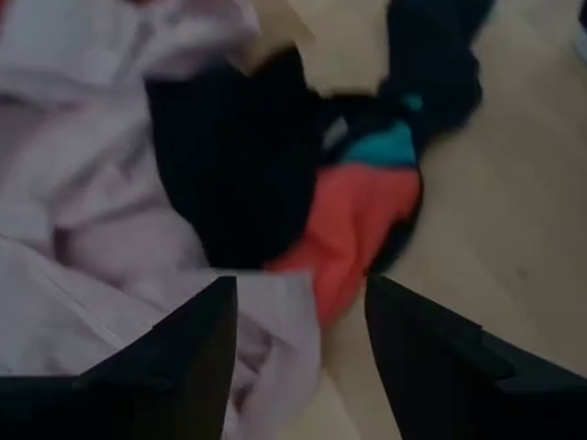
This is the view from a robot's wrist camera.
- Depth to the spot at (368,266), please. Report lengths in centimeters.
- about 28.0 cm
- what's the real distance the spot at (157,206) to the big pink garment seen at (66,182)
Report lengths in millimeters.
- about 61 mm
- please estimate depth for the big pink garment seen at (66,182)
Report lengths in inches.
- about 10.2 in
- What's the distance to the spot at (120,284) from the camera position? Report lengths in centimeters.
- about 25.3 cm
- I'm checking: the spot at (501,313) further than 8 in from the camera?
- yes
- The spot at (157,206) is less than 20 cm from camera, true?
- no
